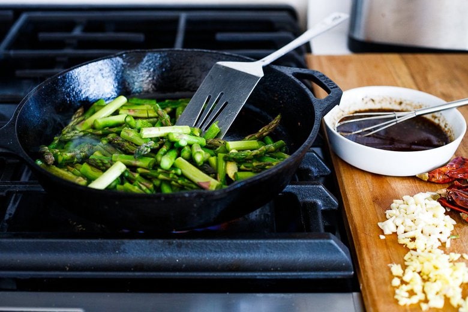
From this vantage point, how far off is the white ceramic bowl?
Approx. 27.3 inches.
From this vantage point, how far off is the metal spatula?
Approx. 29.3 inches.
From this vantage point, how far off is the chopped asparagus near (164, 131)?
Approx. 27.5 inches.
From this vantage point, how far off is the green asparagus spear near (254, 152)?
Approx. 26.9 inches.
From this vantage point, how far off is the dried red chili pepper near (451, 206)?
Approx. 26.1 inches.
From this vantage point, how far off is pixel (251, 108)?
Approx. 31.5 inches.
